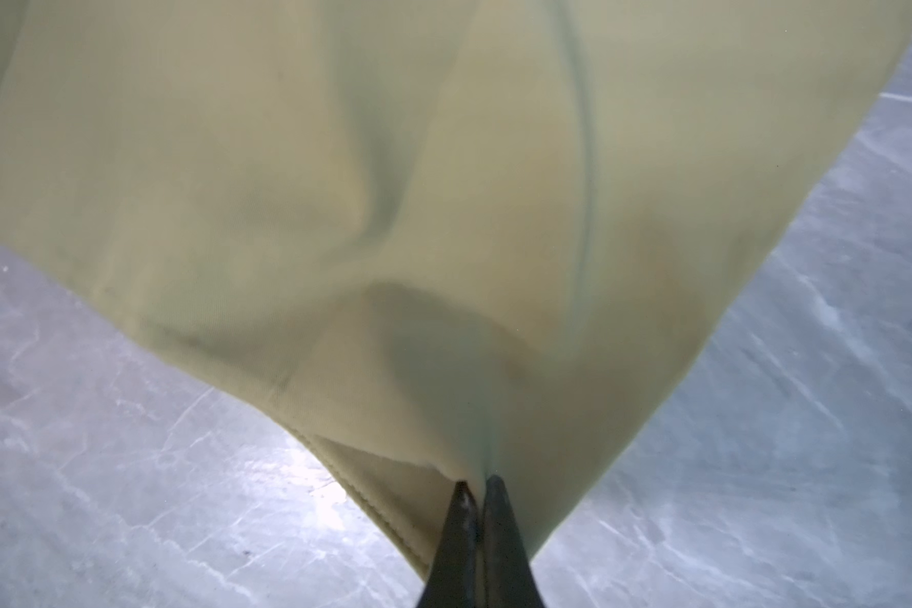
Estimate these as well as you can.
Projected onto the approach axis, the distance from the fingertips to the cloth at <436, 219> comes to 3 in.
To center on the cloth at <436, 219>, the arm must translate left.
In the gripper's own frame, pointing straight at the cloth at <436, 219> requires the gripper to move up.
